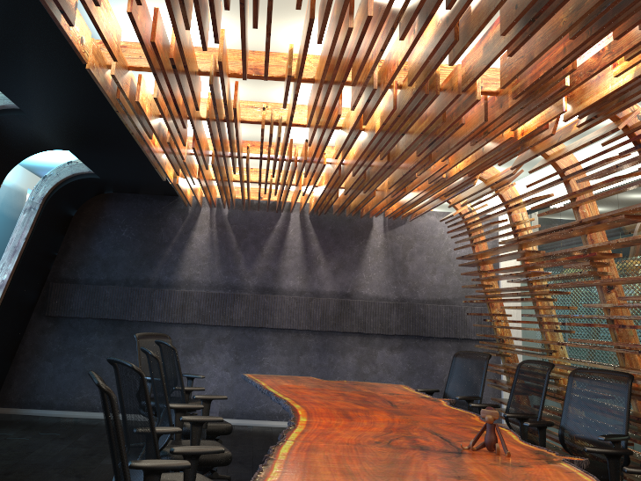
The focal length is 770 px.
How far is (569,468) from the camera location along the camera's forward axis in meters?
4.40

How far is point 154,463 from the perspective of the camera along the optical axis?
387 centimetres

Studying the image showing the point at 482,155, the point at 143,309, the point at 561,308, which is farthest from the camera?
the point at 143,309

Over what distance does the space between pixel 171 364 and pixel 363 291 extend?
16.3 ft

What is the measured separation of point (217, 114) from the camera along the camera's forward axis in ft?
18.8

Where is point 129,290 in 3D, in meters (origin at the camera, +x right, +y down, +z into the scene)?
(-2.71, 0.69, 11.22)

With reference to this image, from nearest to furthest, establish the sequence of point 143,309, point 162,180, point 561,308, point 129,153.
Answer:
1. point 561,308
2. point 129,153
3. point 162,180
4. point 143,309

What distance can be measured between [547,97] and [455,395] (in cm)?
455

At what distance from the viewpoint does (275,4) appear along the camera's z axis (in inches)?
201

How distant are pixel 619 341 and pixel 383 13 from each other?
4.24 m

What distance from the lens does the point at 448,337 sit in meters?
11.6

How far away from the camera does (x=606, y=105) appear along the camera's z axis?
504cm

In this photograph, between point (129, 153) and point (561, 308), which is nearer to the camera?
point (561, 308)

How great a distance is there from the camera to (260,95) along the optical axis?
747cm

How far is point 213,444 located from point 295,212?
5.88 m

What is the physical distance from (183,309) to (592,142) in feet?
23.2

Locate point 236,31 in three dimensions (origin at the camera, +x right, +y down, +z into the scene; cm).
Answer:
(-64, -157, 568)

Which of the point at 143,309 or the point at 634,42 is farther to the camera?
the point at 143,309

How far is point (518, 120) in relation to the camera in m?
5.44

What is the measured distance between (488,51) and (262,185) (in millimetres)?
9218

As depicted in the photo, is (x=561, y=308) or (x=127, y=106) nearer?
(x=127, y=106)

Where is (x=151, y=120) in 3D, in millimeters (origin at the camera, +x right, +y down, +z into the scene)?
(-1354, -951, 6095)

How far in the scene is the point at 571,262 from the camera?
7.00 m
